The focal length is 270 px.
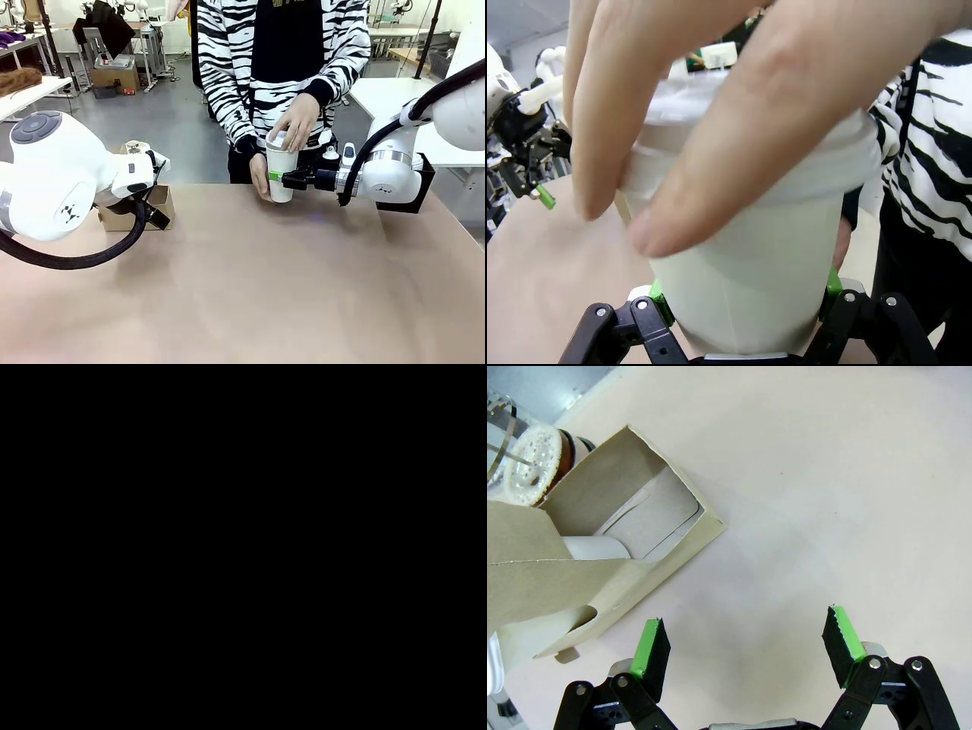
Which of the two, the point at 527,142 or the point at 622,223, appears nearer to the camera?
the point at 527,142

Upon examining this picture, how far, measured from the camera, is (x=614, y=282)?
0.32 metres

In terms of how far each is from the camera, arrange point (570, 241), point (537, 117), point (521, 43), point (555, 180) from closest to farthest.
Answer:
1. point (537, 117)
2. point (570, 241)
3. point (555, 180)
4. point (521, 43)

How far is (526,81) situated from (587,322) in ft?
20.79

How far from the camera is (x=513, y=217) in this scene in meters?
0.54

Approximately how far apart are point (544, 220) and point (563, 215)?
5.5 centimetres

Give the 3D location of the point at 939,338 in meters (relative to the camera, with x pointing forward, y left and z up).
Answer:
(0.832, -0.937, -0.666)

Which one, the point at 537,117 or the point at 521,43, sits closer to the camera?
the point at 537,117

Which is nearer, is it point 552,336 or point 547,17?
point 552,336

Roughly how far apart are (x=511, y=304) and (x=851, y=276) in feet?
4.72

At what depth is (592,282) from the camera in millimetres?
324

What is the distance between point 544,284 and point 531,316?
0.06 meters

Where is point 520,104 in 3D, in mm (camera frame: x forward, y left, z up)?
(277, 275, 111)

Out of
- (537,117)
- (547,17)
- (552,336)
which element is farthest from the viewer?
(547,17)

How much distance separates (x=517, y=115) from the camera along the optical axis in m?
0.29

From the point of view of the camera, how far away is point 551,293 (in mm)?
310

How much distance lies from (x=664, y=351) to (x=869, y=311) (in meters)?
0.07

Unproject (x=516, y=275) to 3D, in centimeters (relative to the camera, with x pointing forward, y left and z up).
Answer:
(34.4, 35.6, -14.5)

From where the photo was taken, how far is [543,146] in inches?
13.90

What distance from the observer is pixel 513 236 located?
1.506 ft

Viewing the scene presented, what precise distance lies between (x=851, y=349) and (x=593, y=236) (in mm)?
411

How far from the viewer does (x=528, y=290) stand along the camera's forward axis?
0.31 metres

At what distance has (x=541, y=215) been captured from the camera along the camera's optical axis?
1.714 feet
